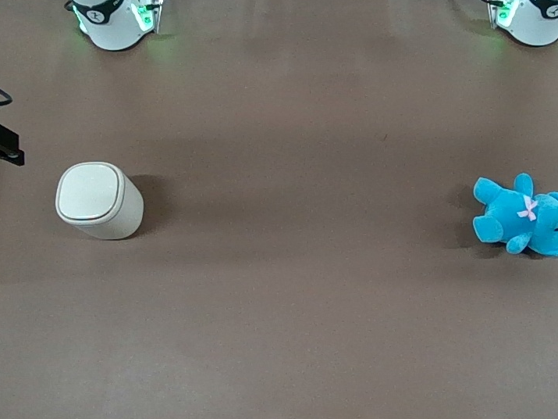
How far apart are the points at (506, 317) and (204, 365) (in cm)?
61.7
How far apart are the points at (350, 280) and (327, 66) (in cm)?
52.9
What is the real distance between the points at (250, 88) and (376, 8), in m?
0.387
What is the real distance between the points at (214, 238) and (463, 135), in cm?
61.2
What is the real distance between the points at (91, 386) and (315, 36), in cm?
93.1
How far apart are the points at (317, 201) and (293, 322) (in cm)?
26.7
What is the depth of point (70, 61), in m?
1.280
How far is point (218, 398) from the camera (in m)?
1.002
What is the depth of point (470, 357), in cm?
101.9
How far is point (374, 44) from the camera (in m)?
1.281
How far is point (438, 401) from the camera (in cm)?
99.2
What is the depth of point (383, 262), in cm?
108.8
